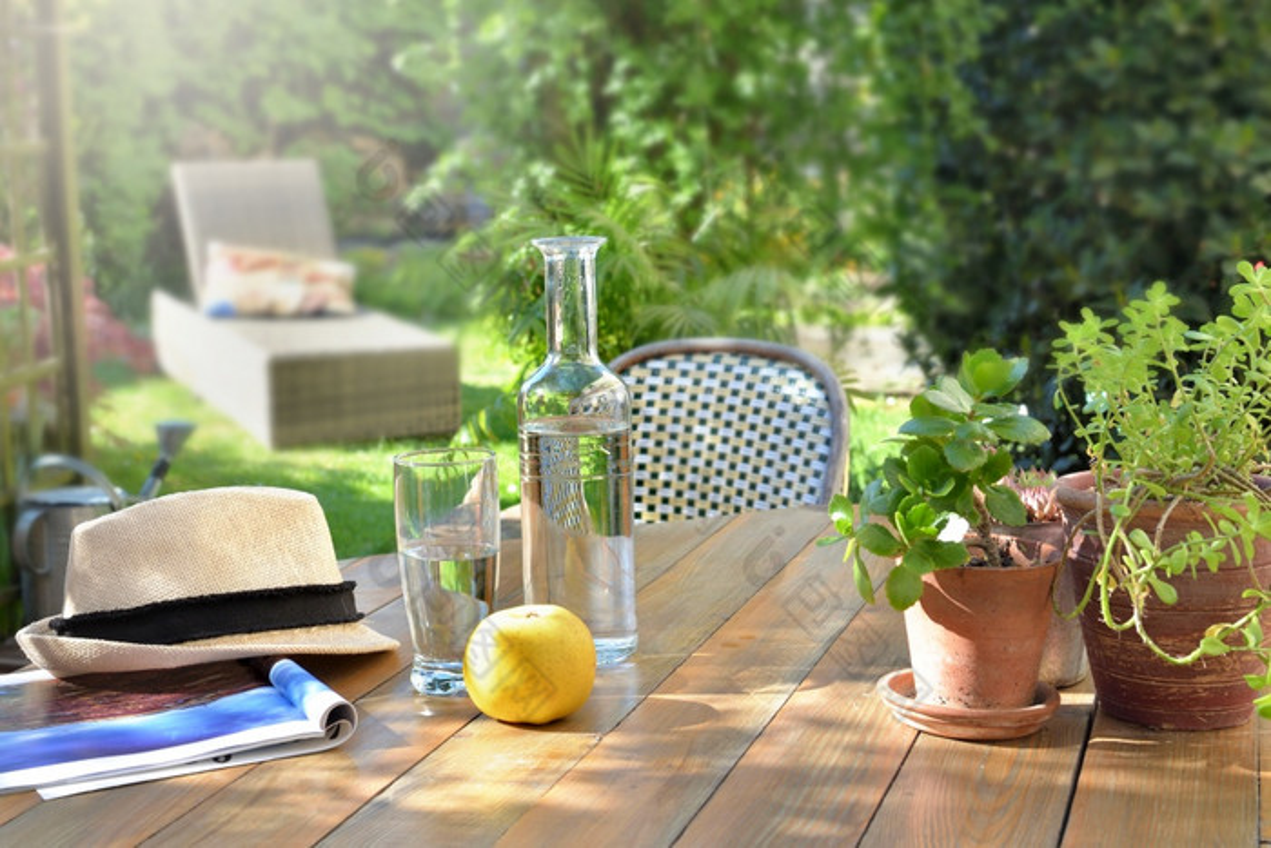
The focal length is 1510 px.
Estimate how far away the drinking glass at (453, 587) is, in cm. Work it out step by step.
Endpoints: (443, 447), (456, 695)
True size ≈ 19.3 cm
Size in the image = sqrt((456 - 443)^2 + (695 - 447)^2) = 248 px
Depth = focal length * true size / size in the image = 1510 * 19.3 / 248 = 117.5 cm
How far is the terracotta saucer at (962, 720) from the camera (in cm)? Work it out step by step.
Endpoints: (876, 690), (1057, 711)
True size ≈ 13.2 cm
Size in the image = sqrt((1057 - 876)^2 + (711 - 690)^2) = 182 px
Depth = focal length * true size / size in the image = 1510 * 13.2 / 182 = 109.5 cm
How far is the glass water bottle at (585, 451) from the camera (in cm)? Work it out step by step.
Endpoints: (590, 235), (604, 664)
True size ≈ 35.7 cm
Size in the image = sqrt((604 - 590)^2 + (664 - 235)^2) = 429 px
Depth = focal length * true size / size in the image = 1510 * 35.7 / 429 = 125.7 cm
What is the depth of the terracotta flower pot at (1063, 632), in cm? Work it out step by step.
Endpoints: (1029, 524), (1062, 689)
True size ≈ 13.3 cm
Size in the image = sqrt((1062 - 1029)^2 + (689 - 524)^2) = 168 px
Depth = focal length * true size / size in the image = 1510 * 13.3 / 168 = 119.5 cm
